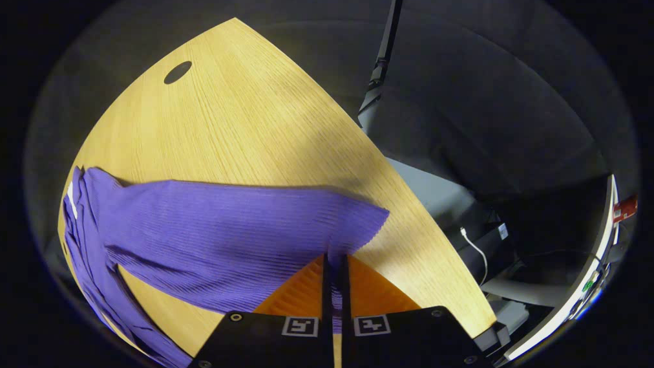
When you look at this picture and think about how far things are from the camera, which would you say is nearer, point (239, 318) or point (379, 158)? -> point (239, 318)
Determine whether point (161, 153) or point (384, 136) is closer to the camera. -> point (161, 153)
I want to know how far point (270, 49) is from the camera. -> 208 mm
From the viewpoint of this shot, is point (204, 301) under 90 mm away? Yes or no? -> no
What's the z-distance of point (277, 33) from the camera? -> 360 mm
